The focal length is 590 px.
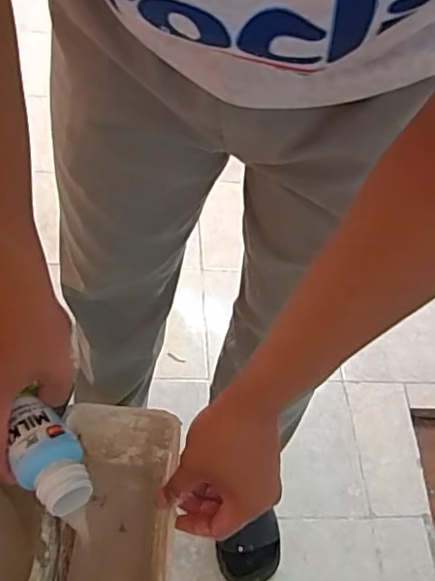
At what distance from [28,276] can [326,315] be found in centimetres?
21.3

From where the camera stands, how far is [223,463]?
0.434 m

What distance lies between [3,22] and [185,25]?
0.537 feet

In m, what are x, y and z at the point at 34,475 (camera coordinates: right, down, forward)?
(-0.133, 0.134, 0.410)

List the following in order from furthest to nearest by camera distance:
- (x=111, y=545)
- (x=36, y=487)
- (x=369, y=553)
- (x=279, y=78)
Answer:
(x=369, y=553)
(x=111, y=545)
(x=279, y=78)
(x=36, y=487)

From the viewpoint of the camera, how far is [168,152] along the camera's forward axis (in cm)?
60.9

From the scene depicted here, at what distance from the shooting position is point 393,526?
1.113 meters

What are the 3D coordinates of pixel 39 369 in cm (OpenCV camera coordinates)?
(-13.1, 5.8, 42.2)

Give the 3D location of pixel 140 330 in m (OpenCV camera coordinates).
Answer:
(-0.117, 0.062, 0.896)

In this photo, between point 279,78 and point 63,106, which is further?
point 63,106

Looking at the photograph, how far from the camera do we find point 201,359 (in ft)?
4.335

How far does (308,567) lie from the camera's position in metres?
1.049

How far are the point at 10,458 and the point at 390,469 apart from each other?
3.169 ft

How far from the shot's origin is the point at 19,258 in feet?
1.405

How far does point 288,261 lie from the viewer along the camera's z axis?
656mm

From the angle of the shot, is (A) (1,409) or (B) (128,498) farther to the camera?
(B) (128,498)

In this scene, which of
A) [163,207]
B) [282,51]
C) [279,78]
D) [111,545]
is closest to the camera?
[282,51]

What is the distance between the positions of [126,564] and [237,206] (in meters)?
1.115

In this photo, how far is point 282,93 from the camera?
1.643ft

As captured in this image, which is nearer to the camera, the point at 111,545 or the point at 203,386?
the point at 111,545

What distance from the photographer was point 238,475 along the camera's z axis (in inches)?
17.16

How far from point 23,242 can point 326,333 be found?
0.736ft

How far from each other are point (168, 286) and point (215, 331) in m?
0.500
